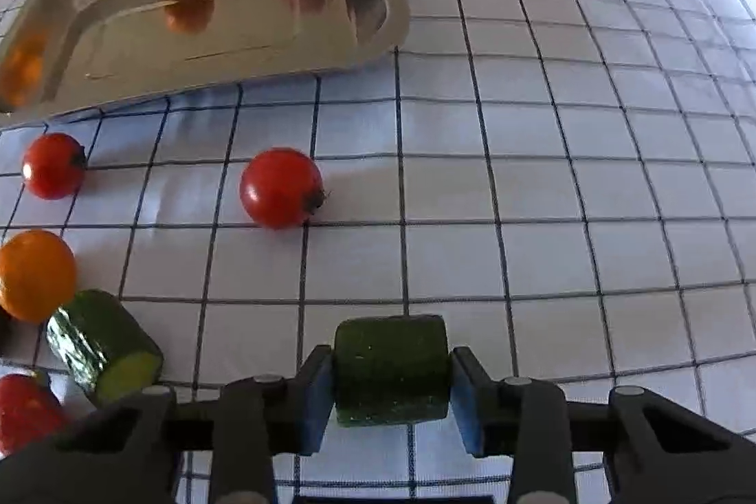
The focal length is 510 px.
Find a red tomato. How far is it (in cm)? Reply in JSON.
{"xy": [281, 192], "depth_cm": 19.7}
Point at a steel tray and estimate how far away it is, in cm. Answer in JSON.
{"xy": [94, 37], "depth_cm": 28.5}
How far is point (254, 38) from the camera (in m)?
0.28
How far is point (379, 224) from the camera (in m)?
0.22
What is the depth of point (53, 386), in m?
0.18
